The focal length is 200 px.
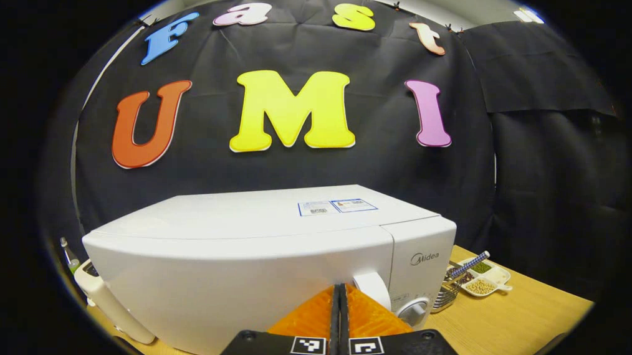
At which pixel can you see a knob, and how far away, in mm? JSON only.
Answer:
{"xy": [412, 310], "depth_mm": 137}

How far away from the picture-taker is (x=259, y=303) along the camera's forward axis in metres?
0.116

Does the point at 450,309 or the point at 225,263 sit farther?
the point at 450,309

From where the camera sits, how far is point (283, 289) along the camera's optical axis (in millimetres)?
118

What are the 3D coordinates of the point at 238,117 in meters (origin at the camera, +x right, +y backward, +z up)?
(-0.209, -0.480, 0.182)

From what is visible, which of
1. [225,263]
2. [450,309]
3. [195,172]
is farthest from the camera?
[195,172]

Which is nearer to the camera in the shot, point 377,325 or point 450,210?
point 377,325

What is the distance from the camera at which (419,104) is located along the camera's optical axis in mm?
572

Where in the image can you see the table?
[508, 324]

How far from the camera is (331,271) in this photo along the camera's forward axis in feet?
0.399

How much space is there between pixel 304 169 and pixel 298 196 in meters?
0.252

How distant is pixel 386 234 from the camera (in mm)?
133

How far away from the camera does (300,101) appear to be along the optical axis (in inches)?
20.25

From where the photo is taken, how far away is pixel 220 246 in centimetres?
12.1

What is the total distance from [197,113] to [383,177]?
22.33 inches

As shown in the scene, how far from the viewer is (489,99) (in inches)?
23.10

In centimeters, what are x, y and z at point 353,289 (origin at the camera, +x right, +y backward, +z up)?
(2.3, -11.3, -8.6)

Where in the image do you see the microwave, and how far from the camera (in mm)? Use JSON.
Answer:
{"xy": [247, 249], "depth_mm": 119}

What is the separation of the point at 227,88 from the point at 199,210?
43.2 centimetres

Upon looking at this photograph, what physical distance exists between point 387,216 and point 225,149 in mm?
441
